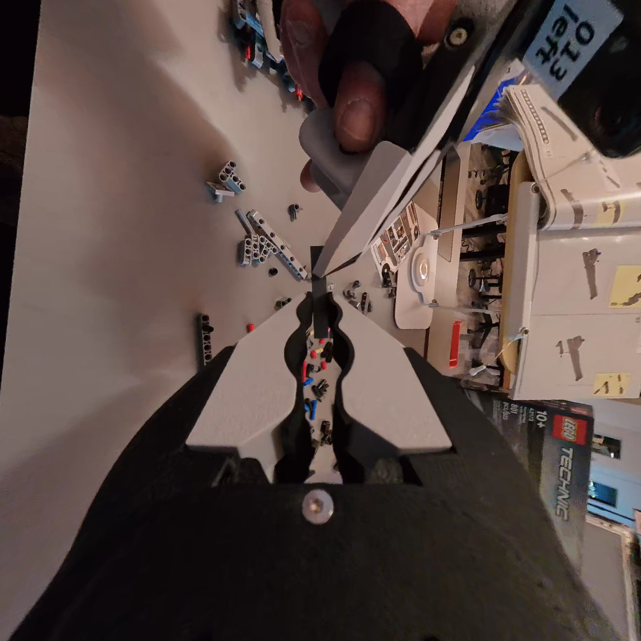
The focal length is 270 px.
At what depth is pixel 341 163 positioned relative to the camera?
0.413 ft

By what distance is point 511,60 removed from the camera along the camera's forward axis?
0.475ft

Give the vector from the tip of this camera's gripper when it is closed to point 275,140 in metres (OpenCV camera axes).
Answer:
(-0.045, -0.162, 0.111)

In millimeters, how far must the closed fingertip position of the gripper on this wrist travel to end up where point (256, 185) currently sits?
162

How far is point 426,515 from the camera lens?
0.158 feet

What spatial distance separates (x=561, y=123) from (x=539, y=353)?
0.315 m

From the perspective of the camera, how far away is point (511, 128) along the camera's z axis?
0.427 metres

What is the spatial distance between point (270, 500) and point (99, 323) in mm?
186

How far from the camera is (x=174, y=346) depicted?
8.22 inches

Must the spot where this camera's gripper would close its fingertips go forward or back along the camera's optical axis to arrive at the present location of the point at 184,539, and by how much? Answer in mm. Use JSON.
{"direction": "back", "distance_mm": 107}

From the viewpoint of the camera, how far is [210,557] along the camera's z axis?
4.3 cm

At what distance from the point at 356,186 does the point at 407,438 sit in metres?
0.102

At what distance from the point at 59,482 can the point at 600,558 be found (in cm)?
99.5

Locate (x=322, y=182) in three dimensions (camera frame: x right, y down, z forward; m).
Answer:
(0.001, -0.080, 0.155)

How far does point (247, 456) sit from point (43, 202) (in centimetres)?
19.4

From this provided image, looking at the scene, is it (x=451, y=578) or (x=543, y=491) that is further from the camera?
(x=543, y=491)

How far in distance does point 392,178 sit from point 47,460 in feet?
0.805

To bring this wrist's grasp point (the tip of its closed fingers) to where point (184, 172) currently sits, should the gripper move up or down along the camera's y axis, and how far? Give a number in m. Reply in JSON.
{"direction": "up", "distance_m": 0.098}

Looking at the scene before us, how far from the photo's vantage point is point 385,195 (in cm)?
11.7

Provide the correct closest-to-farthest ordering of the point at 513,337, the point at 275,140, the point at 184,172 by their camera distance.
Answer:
the point at 184,172 < the point at 275,140 < the point at 513,337

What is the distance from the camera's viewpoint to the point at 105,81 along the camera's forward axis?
169 mm

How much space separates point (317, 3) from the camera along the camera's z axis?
4.95 inches

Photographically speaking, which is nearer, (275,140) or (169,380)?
(169,380)

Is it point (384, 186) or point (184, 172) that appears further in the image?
point (184, 172)

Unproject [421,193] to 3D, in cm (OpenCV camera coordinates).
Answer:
(19.1, -24.0, 50.9)

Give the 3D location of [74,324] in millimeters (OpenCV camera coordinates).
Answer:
(-152, 2, 166)

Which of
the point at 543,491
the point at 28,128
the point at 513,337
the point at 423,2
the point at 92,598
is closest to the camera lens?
the point at 92,598
